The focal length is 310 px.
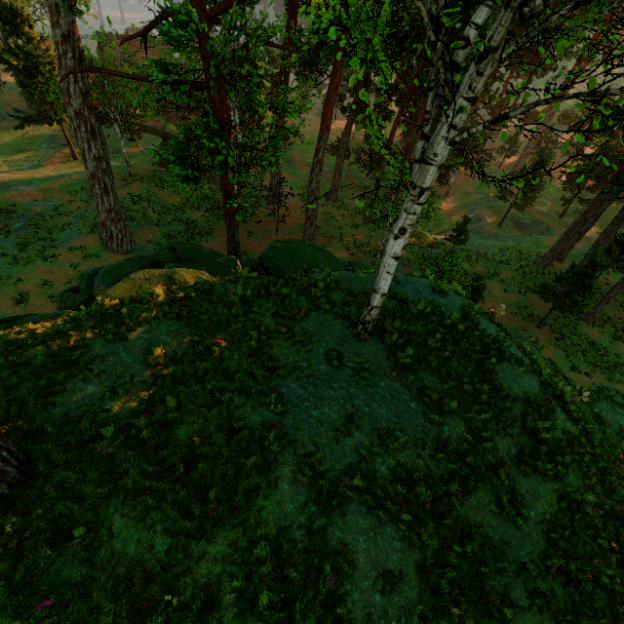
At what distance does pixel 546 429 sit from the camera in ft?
28.1

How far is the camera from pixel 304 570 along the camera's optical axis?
536 centimetres

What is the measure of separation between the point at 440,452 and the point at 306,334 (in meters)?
4.32

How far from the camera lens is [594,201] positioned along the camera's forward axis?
23.8 m

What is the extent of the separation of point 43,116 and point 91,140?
85.5ft

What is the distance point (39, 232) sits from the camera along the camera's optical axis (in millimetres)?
25188

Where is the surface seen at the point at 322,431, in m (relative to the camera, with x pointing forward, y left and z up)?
(6.76, -0.22, -2.59)

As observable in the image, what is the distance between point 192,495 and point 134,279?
746cm

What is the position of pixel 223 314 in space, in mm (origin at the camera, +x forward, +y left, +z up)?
(8609, 2435, -67)

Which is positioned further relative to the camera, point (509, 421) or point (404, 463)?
point (509, 421)

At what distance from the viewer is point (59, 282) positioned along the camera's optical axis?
62.4 feet

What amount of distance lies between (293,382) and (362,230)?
85.1ft

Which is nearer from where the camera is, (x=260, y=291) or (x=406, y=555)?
(x=406, y=555)

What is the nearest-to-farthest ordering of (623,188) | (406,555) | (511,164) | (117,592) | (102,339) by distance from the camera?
(117,592), (406,555), (102,339), (623,188), (511,164)

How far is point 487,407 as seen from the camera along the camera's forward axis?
828 centimetres

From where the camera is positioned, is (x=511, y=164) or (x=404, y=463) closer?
(x=404, y=463)

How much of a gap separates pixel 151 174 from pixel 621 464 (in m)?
41.6

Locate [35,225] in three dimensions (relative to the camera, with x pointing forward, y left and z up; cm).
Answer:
(2556, 2265, 707)

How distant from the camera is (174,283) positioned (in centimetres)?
1054

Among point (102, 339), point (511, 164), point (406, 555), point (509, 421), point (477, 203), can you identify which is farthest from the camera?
point (511, 164)

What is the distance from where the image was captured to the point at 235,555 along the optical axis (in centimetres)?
506

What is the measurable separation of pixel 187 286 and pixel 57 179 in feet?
106

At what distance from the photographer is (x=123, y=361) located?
722cm
